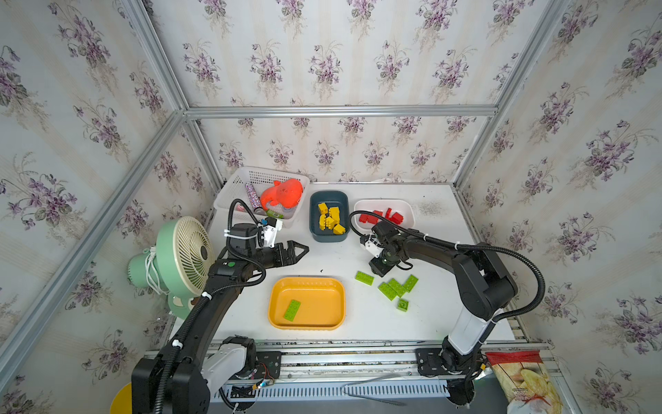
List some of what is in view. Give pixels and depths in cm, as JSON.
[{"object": "green lego plate", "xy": [399, 289], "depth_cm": 88.6}, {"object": "yellow lego brick", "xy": [338, 229], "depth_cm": 103.4}, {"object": "green lego plate", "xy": [291, 312], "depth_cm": 83.3}, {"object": "yellow lego brick", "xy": [333, 212], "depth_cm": 109.3}, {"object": "small green lego brick", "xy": [402, 304], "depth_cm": 84.9}, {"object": "green desk fan", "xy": [177, 267], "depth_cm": 62.7}]
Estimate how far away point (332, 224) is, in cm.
104.8
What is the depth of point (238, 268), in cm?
56.4
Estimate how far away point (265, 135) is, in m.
1.11
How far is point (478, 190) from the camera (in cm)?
114.9
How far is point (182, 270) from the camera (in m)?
0.63
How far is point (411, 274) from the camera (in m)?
0.94
